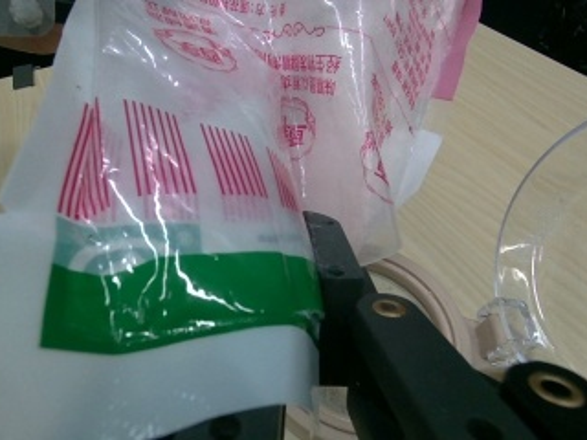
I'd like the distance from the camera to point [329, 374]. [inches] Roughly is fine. 3 inches
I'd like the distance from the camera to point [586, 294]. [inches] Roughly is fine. 11 inches
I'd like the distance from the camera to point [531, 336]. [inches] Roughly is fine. 5 inches
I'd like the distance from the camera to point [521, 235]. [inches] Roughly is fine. 6 inches
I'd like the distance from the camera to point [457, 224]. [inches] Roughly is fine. 12 inches
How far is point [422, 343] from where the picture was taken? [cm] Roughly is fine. 6 centimeters
